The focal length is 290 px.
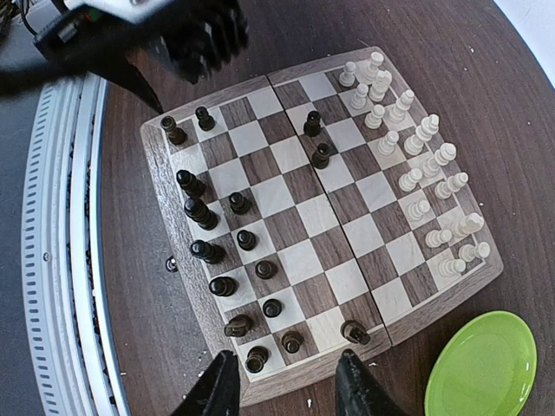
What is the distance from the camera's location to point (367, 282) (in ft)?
0.766

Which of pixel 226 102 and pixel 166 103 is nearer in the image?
pixel 226 102

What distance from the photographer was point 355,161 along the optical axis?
0.860ft

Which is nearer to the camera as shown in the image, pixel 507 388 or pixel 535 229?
pixel 507 388

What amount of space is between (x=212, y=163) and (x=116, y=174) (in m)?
0.121

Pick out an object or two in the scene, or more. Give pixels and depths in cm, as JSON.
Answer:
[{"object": "small metal clasp", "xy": [171, 264], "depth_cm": 26.3}, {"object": "board", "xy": [321, 217], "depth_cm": 24.8}, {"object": "green plate", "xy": [481, 368], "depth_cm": 22.5}]

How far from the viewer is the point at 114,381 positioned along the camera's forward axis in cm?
23.0

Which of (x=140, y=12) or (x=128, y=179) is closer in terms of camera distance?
(x=140, y=12)

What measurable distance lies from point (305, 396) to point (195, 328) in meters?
0.120

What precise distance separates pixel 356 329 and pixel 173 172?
206 millimetres

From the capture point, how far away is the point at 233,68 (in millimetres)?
322

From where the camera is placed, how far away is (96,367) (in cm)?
23.3

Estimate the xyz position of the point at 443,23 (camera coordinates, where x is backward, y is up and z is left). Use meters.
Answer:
(-0.354, 0.287, -0.254)

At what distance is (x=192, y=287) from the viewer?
23.4 cm

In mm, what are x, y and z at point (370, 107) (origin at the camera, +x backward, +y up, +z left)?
(-278, 99, -90)

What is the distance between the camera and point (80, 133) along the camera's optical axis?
0.996 feet

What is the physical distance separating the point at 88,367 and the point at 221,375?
0.898ft

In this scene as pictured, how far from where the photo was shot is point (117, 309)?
25.1 cm
